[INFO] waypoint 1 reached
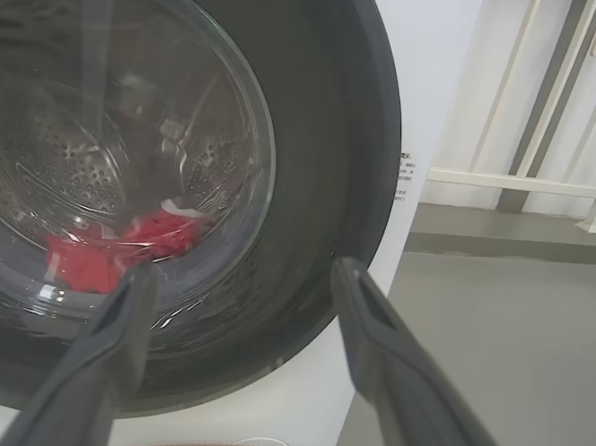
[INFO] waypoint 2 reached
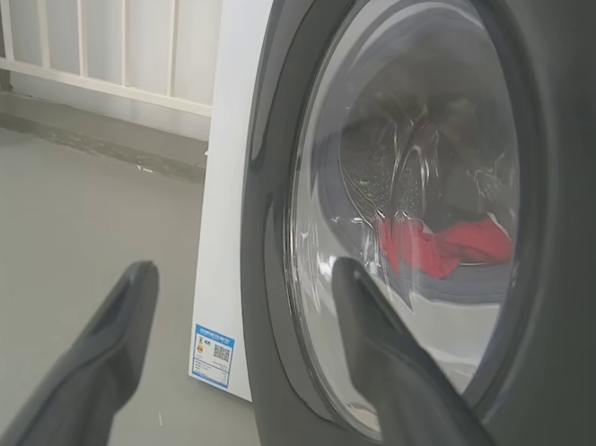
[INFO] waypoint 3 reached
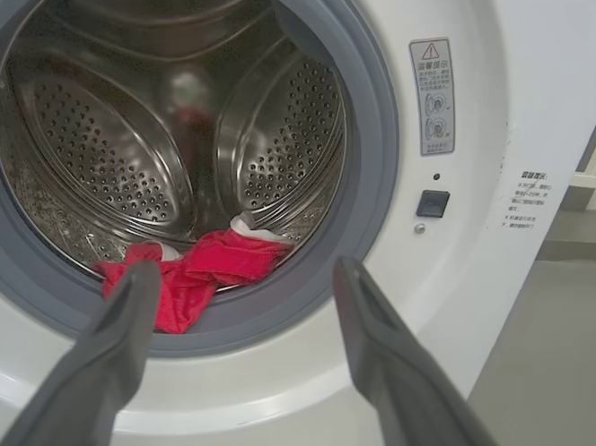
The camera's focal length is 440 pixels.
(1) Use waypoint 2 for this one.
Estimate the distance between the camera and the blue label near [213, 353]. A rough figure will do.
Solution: About 694 mm
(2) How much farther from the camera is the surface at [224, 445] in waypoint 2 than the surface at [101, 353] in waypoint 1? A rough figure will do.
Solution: 587 mm
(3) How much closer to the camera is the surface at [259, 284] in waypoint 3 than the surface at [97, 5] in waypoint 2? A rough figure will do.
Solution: 1098 mm
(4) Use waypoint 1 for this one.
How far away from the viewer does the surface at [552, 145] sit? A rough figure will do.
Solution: About 1697 mm
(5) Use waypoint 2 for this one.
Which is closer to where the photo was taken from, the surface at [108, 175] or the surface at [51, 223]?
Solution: The surface at [51, 223]
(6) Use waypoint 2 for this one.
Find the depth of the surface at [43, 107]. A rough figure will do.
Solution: About 1794 mm
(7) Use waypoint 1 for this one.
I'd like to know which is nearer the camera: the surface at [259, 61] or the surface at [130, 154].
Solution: The surface at [259, 61]
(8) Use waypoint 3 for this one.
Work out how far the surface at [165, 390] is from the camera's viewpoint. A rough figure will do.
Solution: About 404 mm
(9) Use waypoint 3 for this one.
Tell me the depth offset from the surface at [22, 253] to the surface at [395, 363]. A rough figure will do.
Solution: About -266 mm
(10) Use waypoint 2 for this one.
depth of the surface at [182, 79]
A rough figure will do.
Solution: About 1577 mm
